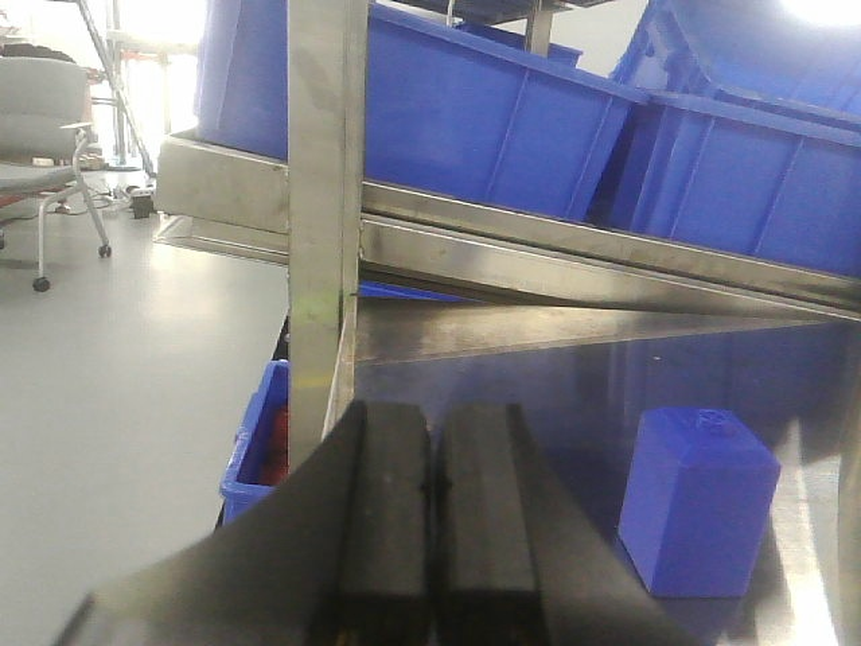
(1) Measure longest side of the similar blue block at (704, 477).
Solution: approx. 8.4 centimeters
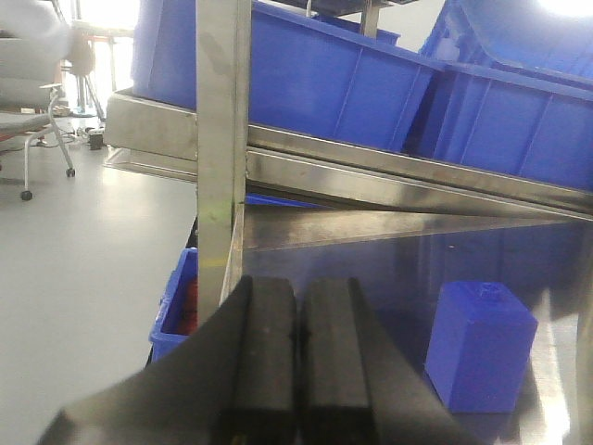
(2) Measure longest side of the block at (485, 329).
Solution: approx. 8.4 centimeters
